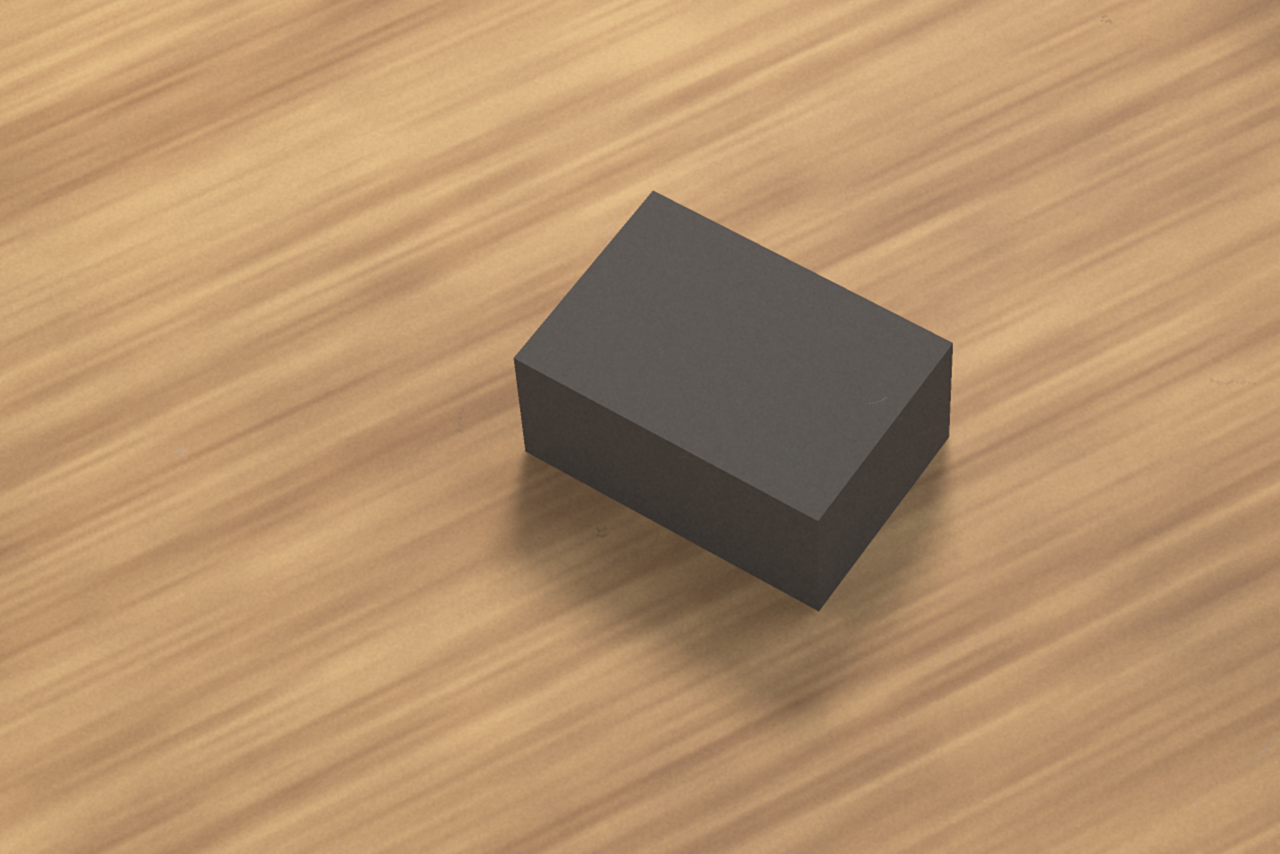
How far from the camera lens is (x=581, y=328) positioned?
26.23 inches

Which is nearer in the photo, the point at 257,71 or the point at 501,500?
the point at 501,500

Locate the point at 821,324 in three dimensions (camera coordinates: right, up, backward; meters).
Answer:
(0.032, 0.018, -0.664)

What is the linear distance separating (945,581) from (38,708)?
16.2cm

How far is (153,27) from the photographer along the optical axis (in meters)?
0.75

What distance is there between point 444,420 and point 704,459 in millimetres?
65

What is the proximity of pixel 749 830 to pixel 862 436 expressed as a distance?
7.1 centimetres

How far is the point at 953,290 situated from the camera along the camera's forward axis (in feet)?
2.31

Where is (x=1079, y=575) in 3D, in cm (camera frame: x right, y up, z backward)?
(7.8, -2.6, -66.8)

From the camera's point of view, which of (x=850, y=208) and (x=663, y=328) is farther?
(x=850, y=208)

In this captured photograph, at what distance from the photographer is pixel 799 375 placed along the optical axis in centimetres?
65.8

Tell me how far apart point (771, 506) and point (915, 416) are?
0.03 metres

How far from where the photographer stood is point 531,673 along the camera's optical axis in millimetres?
661

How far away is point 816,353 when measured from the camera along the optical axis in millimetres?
661

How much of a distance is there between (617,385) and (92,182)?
0.13 meters

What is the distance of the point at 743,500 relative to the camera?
652 mm

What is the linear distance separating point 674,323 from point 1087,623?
90 mm

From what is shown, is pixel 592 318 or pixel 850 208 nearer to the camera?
pixel 592 318

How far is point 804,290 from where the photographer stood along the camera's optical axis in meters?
0.67

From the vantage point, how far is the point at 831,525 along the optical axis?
64.9 cm

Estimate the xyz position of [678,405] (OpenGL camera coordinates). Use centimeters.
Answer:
(0.7, 0.4, -65.6)
